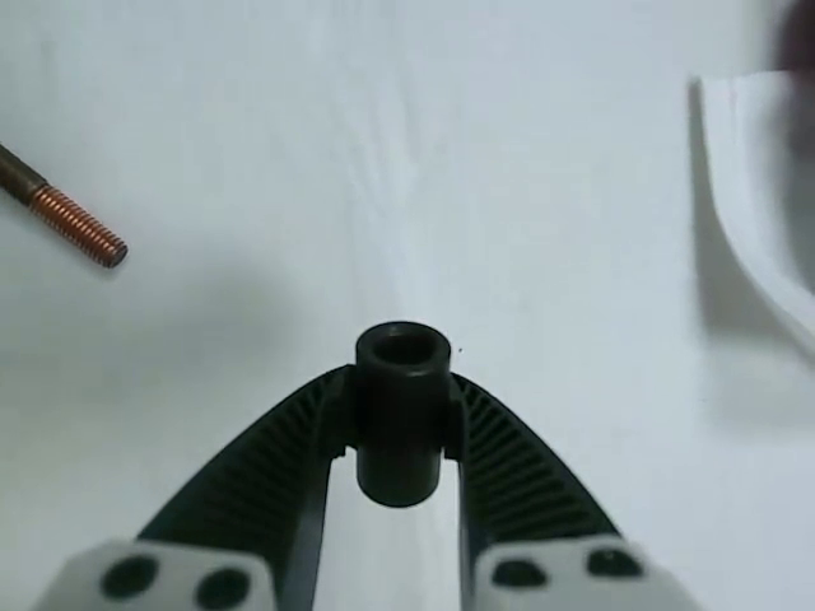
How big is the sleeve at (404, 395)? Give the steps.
Real span ≈ 4.1 cm
Edges: (403, 507), (406, 322)
Span in pixels = √((406 - 403)² + (507 - 322)²) = 185 px
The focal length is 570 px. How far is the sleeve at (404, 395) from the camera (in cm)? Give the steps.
Distance = focal length × real span / span in pixels = 570 × 4.1 / 185 = 12.6 cm
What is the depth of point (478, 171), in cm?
18.9
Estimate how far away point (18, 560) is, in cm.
17.3
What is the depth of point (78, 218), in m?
0.167
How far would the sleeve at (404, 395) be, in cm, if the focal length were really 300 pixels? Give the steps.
Distance = focal length × real span / span in pixels = 300 × 4.1 / 185 = 6.6 cm
